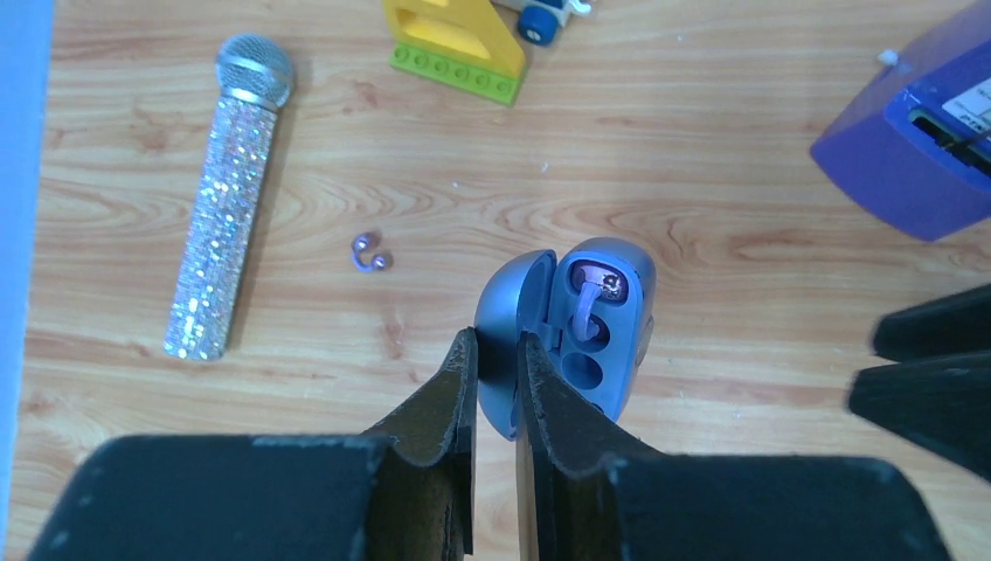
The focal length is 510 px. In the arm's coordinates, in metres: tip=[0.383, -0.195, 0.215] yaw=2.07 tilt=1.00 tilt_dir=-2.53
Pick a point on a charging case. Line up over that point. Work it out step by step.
Charging case: at (527, 303)
Where the gripper would land: (548, 339)
Offset right in the picture ≈ 0.010 m (as if seen from straight overhead; perspective puts the point's pixel left of the landing spot)
Offset up in the picture ≈ 0.010 m
Picture right, in the arm's axes = (cos(yaw), sin(yaw)) = (cos(2.07), sin(2.07)) = (-0.479, 0.878)
Picture up, in the arm's axes = (-sin(yaw), cos(yaw)) = (-0.878, -0.479)
Move = offset right · picture right + offset up · picture up = 0.010 · (-0.479, 0.878) + 0.010 · (-0.878, -0.479) = (-0.014, 0.004) m
Target = tip + move = (0.383, -0.195) + (-0.014, 0.004) = (0.369, -0.191) m
Length of the move = √((-0.014)² + 0.004²) = 0.015 m
Lined up before the move (within 0.02 m)? 0.015 < 0.02, so yes
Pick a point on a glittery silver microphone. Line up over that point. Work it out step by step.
Glittery silver microphone: at (253, 61)
Where the gripper would land: (548, 339)
Offset right in the picture ≈ -0.196 m
Offset up in the picture ≈ 0.184 m
Picture right, in the arm's axes = (cos(yaw), sin(yaw)) = (cos(2.07), sin(2.07)) = (-0.479, 0.878)
Picture up, in the arm's axes = (-sin(yaw), cos(yaw)) = (-0.878, -0.479)
Move = offset right · picture right + offset up · picture up = -0.196 · (-0.479, 0.878) + 0.184 · (-0.878, -0.479) = (-0.068, -0.260) m
Target = tip + move = (0.383, -0.195) + (-0.068, -0.260) = (0.315, -0.455) m
Length of the move = √((-0.068)² + (-0.260)²) = 0.269 m
Lined up before the move (within 0.02 m)? 0.269 ≥ 0.02, so no
